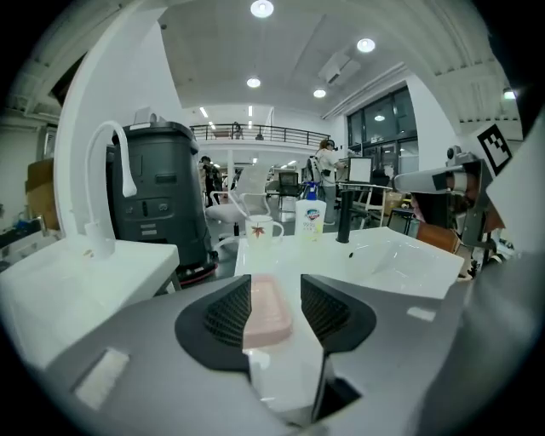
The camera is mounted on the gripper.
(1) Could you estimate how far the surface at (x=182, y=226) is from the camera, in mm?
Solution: Approximately 664 mm.
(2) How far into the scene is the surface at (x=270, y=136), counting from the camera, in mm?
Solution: It's 5490 mm away.
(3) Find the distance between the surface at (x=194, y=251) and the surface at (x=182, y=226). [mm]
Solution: About 181 mm, straight-line.
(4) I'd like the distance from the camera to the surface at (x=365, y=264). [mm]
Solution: About 336 mm.
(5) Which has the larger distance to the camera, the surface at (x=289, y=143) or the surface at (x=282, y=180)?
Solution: The surface at (x=289, y=143), by depth.
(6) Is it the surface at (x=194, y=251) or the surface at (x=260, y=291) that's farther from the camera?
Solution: The surface at (x=194, y=251) is farther.
